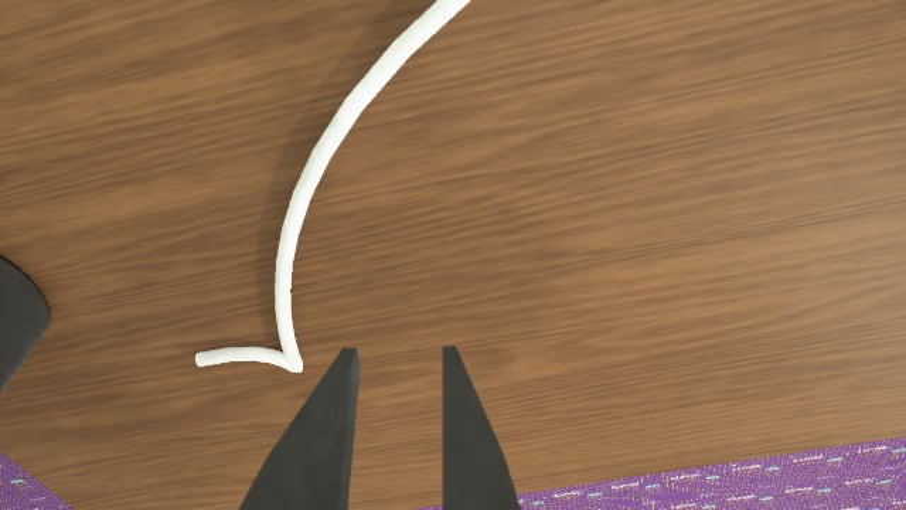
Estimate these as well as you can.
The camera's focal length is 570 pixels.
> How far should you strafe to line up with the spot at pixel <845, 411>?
Right: 237 mm.
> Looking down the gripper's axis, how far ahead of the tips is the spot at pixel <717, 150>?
113 mm.
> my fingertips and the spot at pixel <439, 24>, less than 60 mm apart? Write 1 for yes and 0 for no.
0
